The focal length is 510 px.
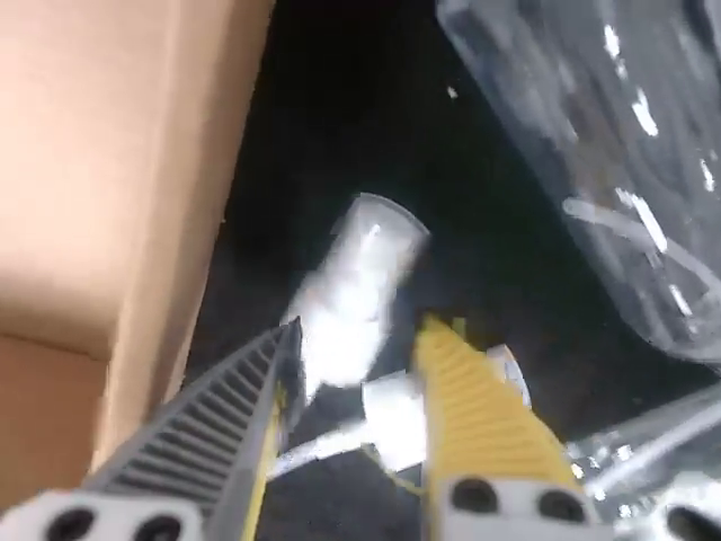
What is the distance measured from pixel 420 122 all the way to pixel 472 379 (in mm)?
60

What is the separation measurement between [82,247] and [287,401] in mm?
72

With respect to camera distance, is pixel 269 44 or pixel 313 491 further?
pixel 313 491

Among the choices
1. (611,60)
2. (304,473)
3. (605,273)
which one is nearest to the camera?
(611,60)

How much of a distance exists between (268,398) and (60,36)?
0.094 m

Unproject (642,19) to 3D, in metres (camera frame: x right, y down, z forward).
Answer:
(0.062, -0.051, 0.107)

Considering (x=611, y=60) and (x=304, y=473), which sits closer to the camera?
(x=611, y=60)

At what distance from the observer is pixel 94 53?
0.390 ft

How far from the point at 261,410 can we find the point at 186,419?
1.5cm

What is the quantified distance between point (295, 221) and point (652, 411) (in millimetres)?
123

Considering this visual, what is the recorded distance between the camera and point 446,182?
0.419 feet

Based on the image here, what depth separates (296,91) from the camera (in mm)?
119

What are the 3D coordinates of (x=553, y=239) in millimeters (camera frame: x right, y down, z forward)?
(53, -7, 133)

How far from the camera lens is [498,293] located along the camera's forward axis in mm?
140

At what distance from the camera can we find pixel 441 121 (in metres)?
0.121

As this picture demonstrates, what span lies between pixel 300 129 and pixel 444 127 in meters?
0.034

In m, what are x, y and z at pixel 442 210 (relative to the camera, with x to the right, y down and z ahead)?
(0.024, -0.014, 0.131)

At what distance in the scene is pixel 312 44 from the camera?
115 millimetres

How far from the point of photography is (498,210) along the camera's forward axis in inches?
5.12

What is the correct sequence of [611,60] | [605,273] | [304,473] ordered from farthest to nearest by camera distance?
[304,473], [605,273], [611,60]

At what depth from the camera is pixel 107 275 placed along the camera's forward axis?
146mm

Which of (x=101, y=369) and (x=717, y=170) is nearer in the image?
(x=717, y=170)

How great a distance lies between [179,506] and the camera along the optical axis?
0.241 feet
